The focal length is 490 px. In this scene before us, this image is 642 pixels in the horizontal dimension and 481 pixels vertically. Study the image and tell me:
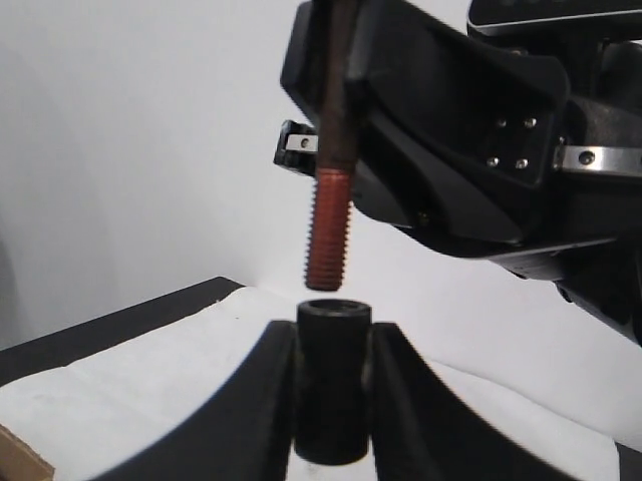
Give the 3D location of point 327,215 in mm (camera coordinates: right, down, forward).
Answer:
(1, -1, 109)

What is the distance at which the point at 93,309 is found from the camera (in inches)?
42.66

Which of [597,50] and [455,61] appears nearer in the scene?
[455,61]

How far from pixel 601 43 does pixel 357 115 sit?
135 millimetres

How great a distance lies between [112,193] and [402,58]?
3.164 feet

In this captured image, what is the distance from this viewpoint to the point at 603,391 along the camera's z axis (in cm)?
64.2

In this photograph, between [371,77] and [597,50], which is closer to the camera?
[371,77]

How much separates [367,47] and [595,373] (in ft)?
2.220

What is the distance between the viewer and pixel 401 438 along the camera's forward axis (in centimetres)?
7.9

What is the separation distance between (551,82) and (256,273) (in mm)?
755

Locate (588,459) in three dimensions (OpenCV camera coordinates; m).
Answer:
(0.316, 0.286, 0.593)

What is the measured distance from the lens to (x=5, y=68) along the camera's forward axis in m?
1.033

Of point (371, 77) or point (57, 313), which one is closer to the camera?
point (371, 77)

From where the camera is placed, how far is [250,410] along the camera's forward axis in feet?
0.256

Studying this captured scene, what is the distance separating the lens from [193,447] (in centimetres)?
6.7

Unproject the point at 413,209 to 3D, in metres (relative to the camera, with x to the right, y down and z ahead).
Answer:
(0.030, -0.003, 0.160)

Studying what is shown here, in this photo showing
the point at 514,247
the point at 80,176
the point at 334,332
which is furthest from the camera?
the point at 80,176

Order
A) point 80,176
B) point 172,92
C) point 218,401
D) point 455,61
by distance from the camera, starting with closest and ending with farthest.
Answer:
point 218,401 < point 455,61 < point 172,92 < point 80,176

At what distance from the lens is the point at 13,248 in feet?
3.781

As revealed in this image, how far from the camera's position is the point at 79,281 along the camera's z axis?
1.081 metres

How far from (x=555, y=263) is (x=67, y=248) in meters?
1.071

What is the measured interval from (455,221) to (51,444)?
46.0 centimetres

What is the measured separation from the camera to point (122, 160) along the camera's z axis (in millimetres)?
945
